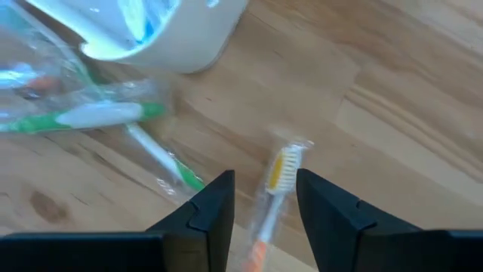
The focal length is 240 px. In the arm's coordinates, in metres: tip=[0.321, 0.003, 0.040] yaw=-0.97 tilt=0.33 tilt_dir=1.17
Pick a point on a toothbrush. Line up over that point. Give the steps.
Toothbrush: at (282, 177)
Going straight down, the gripper lands at: (276, 159)
Gap right in the picture ≈ 0.004 m
Gap up in the picture ≈ -0.010 m
Picture right, in the arm's axes = (cos(yaw), sin(yaw)) = (cos(-0.97), sin(-0.97)) = (0.565, -0.825)
Picture up, in the arm's axes = (-sin(yaw), cos(yaw)) = (0.825, 0.565)
Move = gap right · picture right + gap up · picture up = 0.004 · (0.565, -0.825) + (-0.010) · (0.825, 0.565) = (-0.006, -0.009) m
Goal = tip + move = (0.321, 0.003) + (-0.006, -0.009) = (0.315, -0.006) m
Length of the move = √((-0.006)² + (-0.009)²) = 0.011 m
Already lined up (within 0.02 m)? 0.011 < 0.02, so yes
